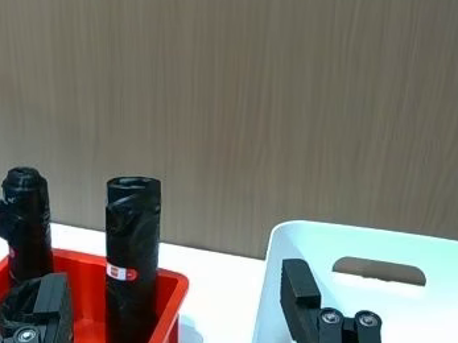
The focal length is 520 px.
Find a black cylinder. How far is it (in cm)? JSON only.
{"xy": [132, 210], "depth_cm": 41.4}
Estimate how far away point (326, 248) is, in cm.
46.2
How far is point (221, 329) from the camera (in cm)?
50.4
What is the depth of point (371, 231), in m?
0.451
